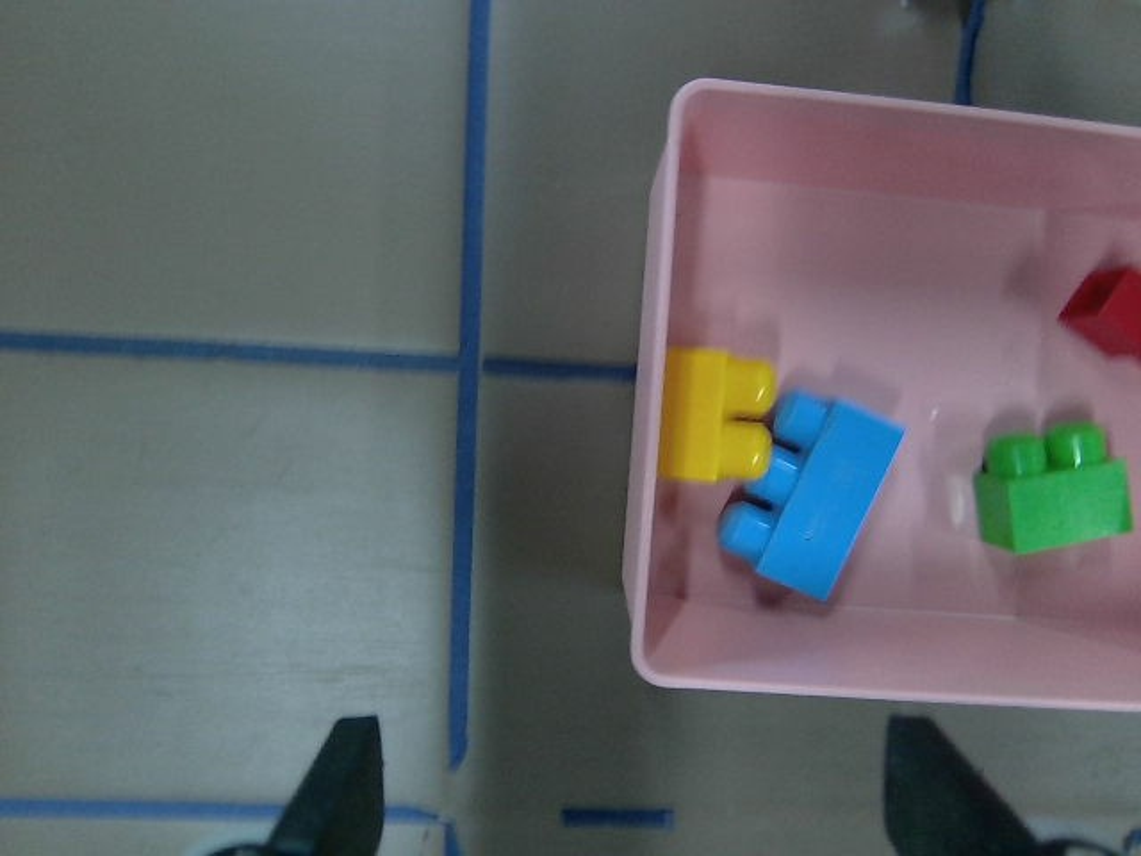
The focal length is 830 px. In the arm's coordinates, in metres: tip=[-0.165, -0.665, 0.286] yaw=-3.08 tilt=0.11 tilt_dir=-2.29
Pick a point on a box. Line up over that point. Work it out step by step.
Box: at (892, 669)
Spot straight below the gripper: (563, 523)
Gap right in the image: about 0.135 m
Gap up in the image: about -0.054 m
Image right, in the arm's axes = (cos(yaw), sin(yaw)) = (cos(-3.08), sin(-3.08)) = (-0.998, -0.062)
Image up, in the arm's axes = (-sin(yaw), cos(yaw)) = (0.062, -0.998)
Move = gap right * image right + gap up * image up = 0.135 * (-0.998, -0.062) + (-0.054) * (0.062, -0.998) = (-0.138, 0.046) m
Target = tip + move = (-0.165, -0.665) + (-0.138, 0.046) = (-0.303, -0.619) m
Distance to move = sqrt((-0.138)^2 + 0.046^2) = 0.145 m
Already lined up (within 0.02 m)? 0.145 >= 0.02, so no
